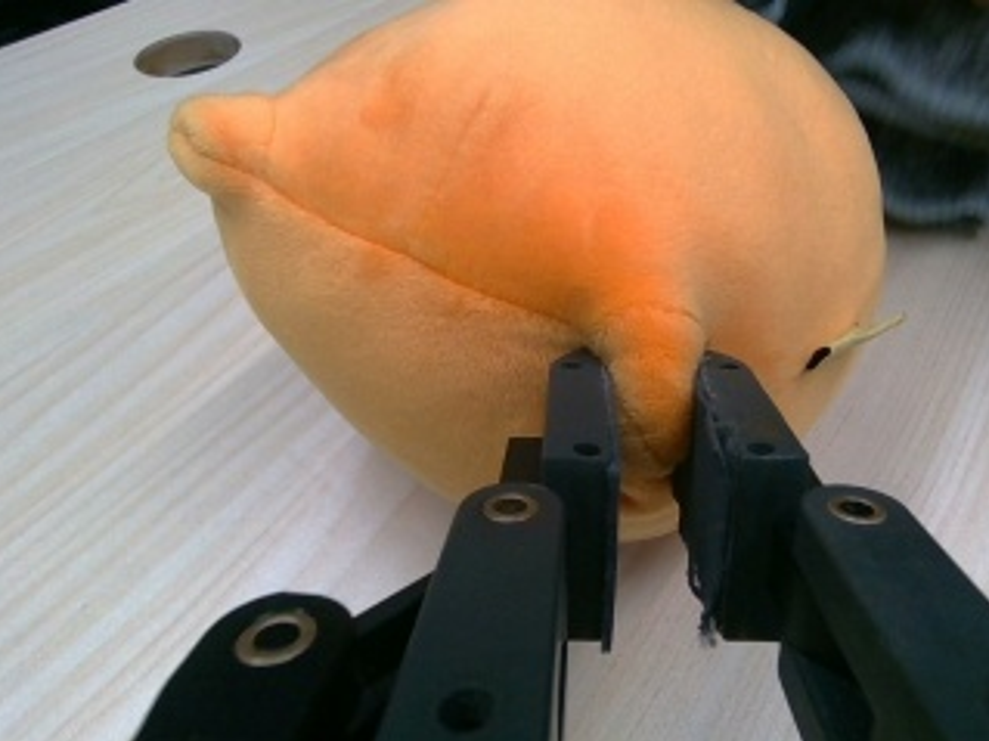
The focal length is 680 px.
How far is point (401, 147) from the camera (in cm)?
9.7
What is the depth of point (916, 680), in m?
0.049
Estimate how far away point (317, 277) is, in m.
0.102
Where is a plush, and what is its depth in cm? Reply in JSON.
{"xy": [556, 178], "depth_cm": 9.2}
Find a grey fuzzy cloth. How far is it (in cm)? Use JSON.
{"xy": [956, 75], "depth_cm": 19.2}
